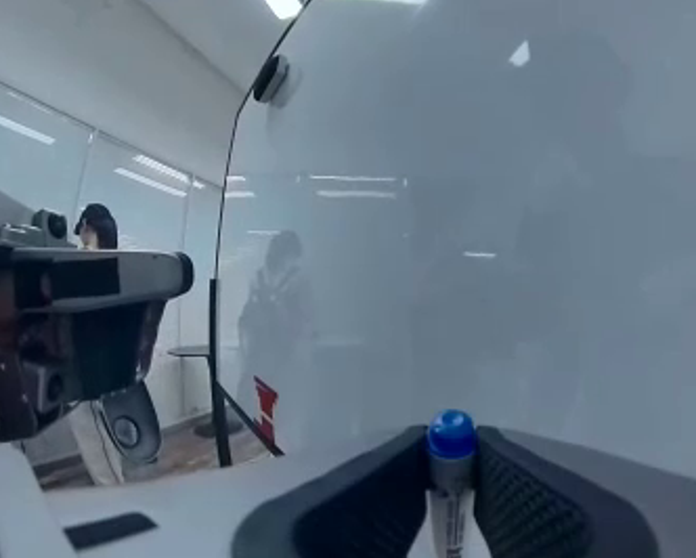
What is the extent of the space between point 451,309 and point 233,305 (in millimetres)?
672

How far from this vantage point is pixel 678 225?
8.6 cm

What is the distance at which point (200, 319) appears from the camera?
334.4cm

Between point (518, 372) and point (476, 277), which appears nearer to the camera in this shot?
point (518, 372)

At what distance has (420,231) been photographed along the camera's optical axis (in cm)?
23.6

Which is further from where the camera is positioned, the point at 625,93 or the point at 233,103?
the point at 233,103

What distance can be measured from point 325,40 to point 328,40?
0.036 ft

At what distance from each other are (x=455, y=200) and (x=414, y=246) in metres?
0.052

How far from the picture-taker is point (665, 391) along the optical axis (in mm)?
87

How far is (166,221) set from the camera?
3.158 m

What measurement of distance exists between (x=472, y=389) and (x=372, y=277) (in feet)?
0.456

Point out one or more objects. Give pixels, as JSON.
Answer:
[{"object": "marker", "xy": [443, 512]}]

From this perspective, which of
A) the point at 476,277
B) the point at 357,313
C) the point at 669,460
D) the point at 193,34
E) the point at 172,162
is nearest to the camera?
the point at 669,460

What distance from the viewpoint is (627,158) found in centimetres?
10.5

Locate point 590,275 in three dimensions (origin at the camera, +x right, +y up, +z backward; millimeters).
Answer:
(116, 1, -123)

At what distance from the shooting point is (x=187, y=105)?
3.028m

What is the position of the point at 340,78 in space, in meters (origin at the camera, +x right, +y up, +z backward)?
(-0.022, 0.262, -0.386)

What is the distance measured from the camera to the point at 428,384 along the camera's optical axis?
0.220 metres
